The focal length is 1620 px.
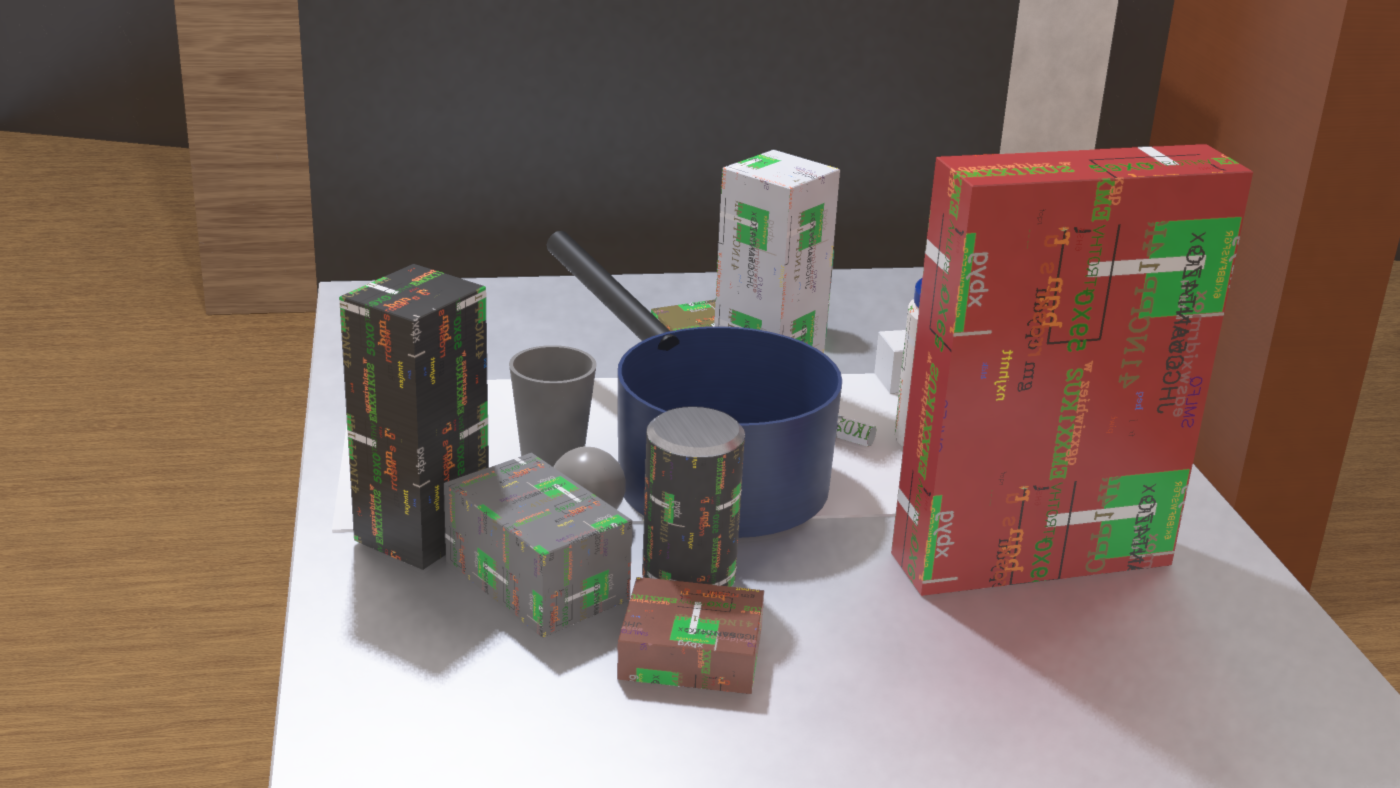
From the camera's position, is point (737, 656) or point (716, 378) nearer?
point (737, 656)

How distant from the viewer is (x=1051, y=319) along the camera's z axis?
3.474ft

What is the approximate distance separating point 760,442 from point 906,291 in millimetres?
522

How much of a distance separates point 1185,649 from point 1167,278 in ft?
0.822

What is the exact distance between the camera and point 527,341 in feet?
4.865

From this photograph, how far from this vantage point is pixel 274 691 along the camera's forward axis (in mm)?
2273

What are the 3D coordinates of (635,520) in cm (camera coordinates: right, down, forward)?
(-4.8, 9.4, 120.5)

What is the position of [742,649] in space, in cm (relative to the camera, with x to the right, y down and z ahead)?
(2.7, 16.1, 101.6)

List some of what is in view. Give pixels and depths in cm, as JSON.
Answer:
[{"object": "cup", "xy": [552, 403], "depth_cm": 120.6}]

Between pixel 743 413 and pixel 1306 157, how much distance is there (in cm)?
120.7

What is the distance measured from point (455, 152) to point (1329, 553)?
5.811 feet

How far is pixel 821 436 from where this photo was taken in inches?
46.74

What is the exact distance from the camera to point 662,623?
1038mm

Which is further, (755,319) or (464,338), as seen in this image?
(755,319)

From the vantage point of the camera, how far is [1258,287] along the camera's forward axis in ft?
7.597

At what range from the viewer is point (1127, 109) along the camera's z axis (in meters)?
3.926

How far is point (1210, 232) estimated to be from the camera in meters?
1.062

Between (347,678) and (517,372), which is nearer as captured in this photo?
(347,678)
